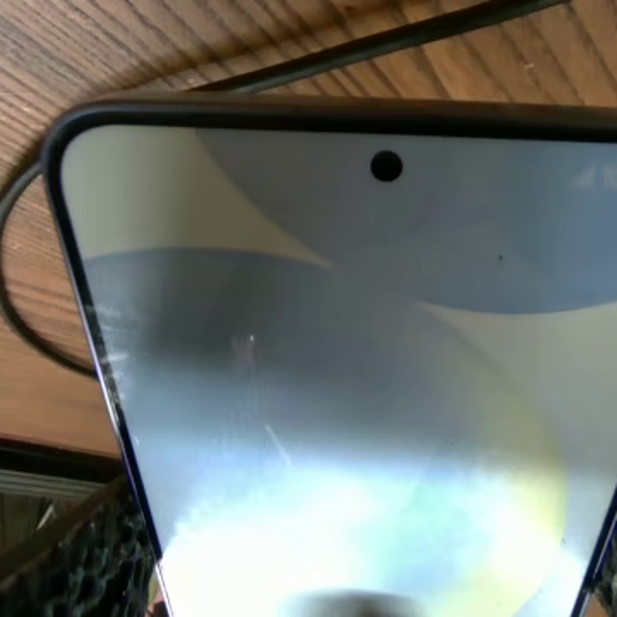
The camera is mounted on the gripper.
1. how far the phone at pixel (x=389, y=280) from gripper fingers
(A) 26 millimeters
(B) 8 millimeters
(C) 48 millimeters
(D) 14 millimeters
C
